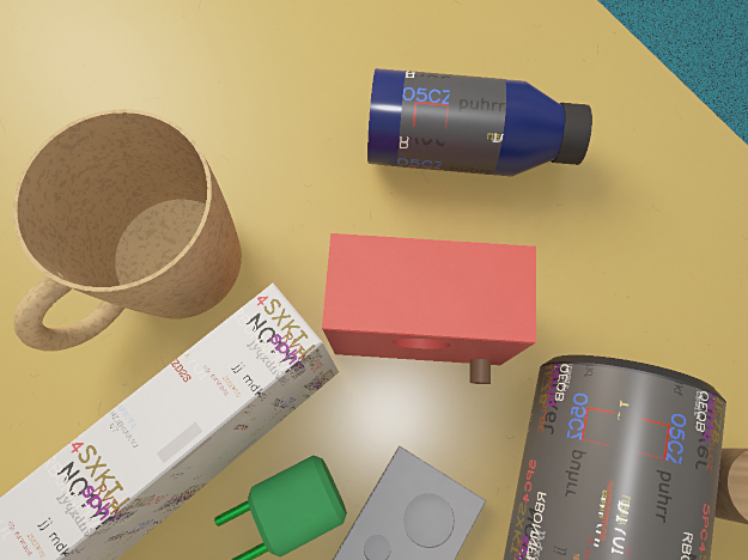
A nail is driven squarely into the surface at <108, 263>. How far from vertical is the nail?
83 deg

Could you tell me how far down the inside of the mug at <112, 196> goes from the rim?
7 centimetres

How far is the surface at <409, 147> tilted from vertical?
26 deg

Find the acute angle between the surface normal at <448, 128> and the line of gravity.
36 deg

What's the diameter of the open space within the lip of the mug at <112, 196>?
7 centimetres

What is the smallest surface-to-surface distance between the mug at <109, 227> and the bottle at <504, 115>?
7 centimetres

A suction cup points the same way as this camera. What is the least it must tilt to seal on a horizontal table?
15 deg

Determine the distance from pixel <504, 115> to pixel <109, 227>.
20 centimetres

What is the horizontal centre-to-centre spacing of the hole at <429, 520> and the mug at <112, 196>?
18 centimetres

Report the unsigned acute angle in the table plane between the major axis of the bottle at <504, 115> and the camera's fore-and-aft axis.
83 deg

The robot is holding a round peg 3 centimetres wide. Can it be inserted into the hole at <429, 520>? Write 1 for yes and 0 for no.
0

